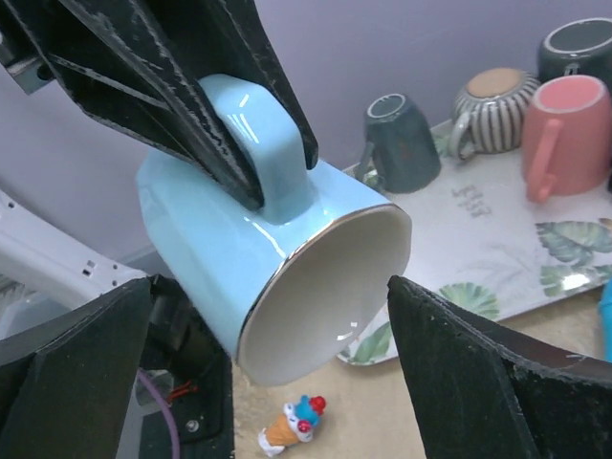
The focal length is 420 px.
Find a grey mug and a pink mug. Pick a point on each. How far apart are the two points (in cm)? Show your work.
Grey mug: pixel (399, 147), depth ≈ 50.9 cm
Pink mug: pixel (568, 128), depth ≈ 39.3 cm
Difference in the image plane ≈ 12.7 cm
Depth difference = 50.9 − 39.3 = 11.6 cm
Distance = √(difference in the image plane² + depth difference²) = √(12.7² + 11.6²) = 17.2 cm
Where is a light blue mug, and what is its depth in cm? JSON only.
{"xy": [284, 268], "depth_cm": 11.9}
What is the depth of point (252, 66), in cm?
11.4
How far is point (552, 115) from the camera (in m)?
0.393
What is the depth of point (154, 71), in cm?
10.0
